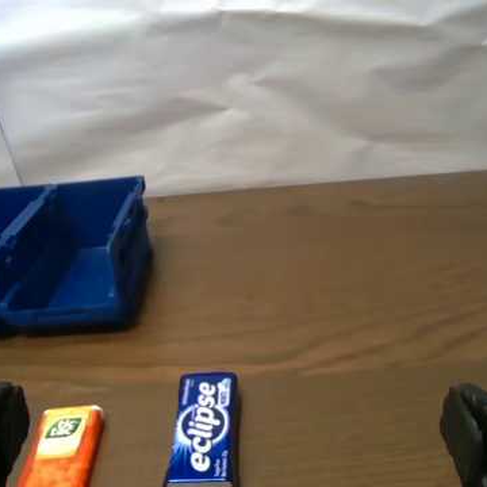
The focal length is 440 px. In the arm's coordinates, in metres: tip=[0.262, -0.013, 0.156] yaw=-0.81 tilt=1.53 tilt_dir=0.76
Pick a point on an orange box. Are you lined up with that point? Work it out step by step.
Orange box: at (58, 467)
Going straight down, the gripper lands: below the image
Error right in the image ≈ -0.119 m
Error up in the image ≈ 0.082 m
Image right, in the arm's axes = (cos(yaw), sin(yaw)) = (cos(-0.81), sin(-0.81)) = (0.689, -0.724)
Image up, in the arm's axes = (-sin(yaw), cos(yaw)) = (0.724, 0.689)
Move = error right × image right + error up × image up = -0.119 × (0.689, -0.724) + 0.082 × (0.724, 0.689) = (-0.023, 0.143) m
New position = tip + move = (0.262, -0.013) + (-0.023, 0.143) = (0.239, 0.130) m
Length of the move = √((-0.023)² + 0.143²) = 0.145 m
Lined up (within 0.02 m)? 0.145 ≥ 0.02, so no
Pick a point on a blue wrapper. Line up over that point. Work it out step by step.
Blue wrapper: at (203, 464)
Going straight down, the gripper lands: below the image
Error right in the image ≈ -0.034 m
Error up in the image ≈ 0.077 m
Image right, in the arm's axes = (cos(yaw), sin(yaw)) = (cos(-0.81), sin(-0.81)) = (0.689, -0.724)
Image up, in the arm's axes = (-sin(yaw), cos(yaw)) = (0.724, 0.689)
Move = error right × image right + error up × image up = -0.034 × (0.689, -0.724) + 0.077 × (0.724, 0.689) = (0.032, 0.078) m
New position = tip + move = (0.262, -0.013) + (0.032, 0.078) = (0.294, 0.065) m
Length of the move = √(0.032² + 0.078²) = 0.084 m
Lined up to begin with (within 0.02 m)? 0.084 ≥ 0.02, so no
